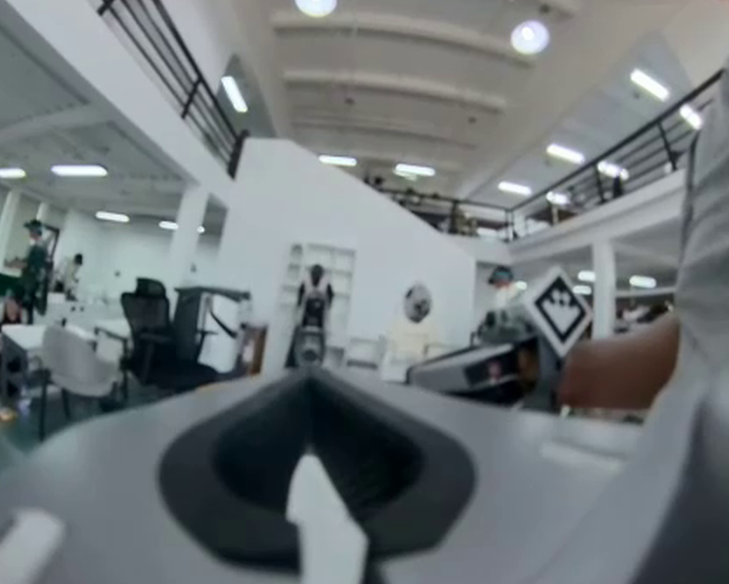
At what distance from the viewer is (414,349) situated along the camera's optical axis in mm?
3489

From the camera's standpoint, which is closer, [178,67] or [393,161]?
[178,67]

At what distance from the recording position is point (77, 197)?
3416 millimetres

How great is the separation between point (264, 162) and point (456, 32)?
4.643 metres

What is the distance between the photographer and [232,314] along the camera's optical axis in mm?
2463

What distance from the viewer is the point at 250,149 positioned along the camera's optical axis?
3.637m

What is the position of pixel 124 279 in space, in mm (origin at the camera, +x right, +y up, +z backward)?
(-5388, 52, -4476)

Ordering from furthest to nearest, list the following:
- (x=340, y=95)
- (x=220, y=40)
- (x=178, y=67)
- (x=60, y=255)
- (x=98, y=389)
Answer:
(x=340, y=95)
(x=60, y=255)
(x=220, y=40)
(x=178, y=67)
(x=98, y=389)

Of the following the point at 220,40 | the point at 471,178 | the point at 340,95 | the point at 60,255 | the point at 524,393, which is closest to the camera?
the point at 524,393

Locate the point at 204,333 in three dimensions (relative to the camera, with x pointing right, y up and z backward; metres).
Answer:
(-1.266, -0.385, -1.898)

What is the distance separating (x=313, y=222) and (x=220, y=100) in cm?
430.9

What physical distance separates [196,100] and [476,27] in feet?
17.785

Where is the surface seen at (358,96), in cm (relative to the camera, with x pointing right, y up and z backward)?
(5.1, 473.9, -539.8)

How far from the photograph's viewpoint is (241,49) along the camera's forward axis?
8.969 ft

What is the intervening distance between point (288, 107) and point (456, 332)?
6.504m

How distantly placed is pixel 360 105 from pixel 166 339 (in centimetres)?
677.5

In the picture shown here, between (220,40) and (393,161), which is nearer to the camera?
(220,40)

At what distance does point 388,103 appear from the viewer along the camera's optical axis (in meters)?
5.620

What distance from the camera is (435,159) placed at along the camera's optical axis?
807.5 centimetres

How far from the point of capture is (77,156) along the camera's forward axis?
77.65 inches

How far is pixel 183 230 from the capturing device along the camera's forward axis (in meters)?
2.616

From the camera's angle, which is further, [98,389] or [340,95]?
[340,95]

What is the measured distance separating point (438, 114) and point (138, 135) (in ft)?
22.245
